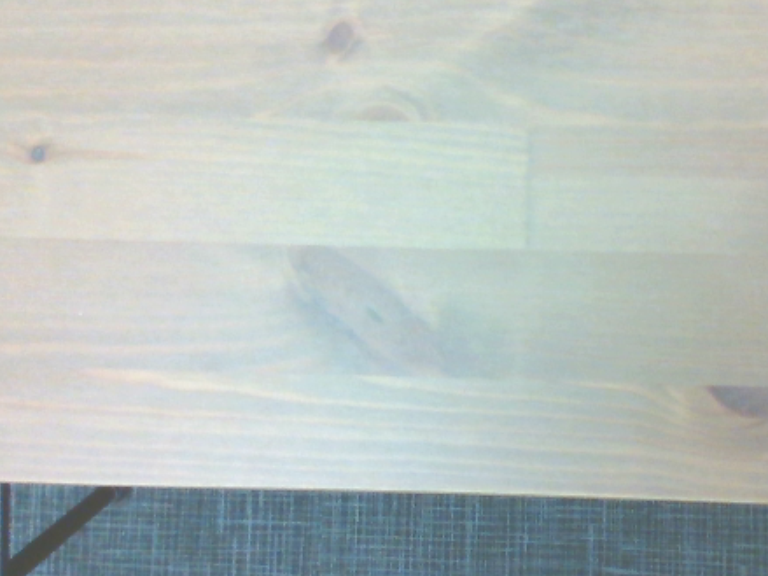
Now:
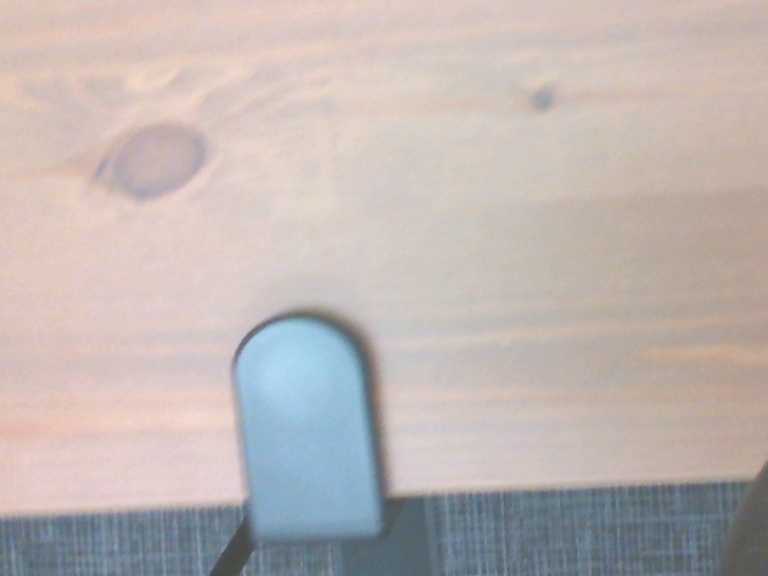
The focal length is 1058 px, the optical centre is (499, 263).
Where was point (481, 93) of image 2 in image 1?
out of view
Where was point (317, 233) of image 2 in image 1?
out of view
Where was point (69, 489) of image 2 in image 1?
out of view
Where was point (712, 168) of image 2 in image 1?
[166, 222]
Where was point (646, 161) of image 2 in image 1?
[112, 211]
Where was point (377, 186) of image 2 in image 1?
out of view
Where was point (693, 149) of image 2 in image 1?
[152, 204]
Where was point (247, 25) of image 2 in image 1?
out of view
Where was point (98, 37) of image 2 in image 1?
out of view
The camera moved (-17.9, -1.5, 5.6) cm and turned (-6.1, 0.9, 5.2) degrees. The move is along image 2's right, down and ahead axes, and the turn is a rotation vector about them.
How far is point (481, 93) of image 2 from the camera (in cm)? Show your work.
In image 1: out of view, so can't triangulate
Depth by eye ≈ 29.8 cm
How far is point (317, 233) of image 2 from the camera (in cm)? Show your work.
In image 1: out of view, so can't triangulate
Depth by eye ≈ 30.1 cm
